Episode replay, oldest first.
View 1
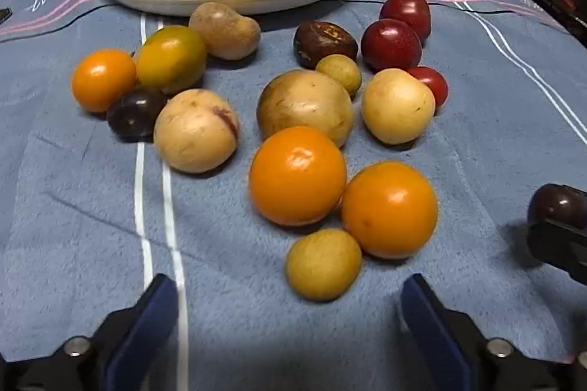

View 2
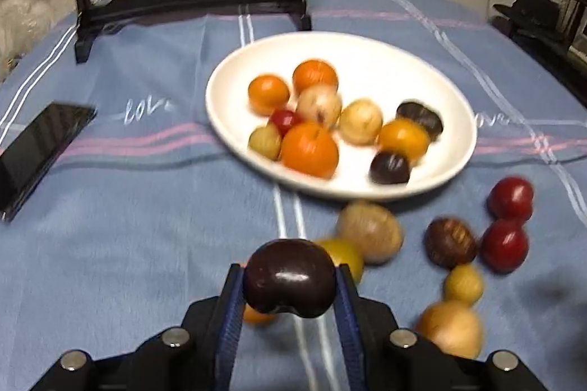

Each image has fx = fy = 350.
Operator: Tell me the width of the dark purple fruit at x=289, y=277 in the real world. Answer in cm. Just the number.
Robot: 3.1
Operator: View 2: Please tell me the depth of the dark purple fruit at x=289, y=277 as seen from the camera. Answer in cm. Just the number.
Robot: 10.8
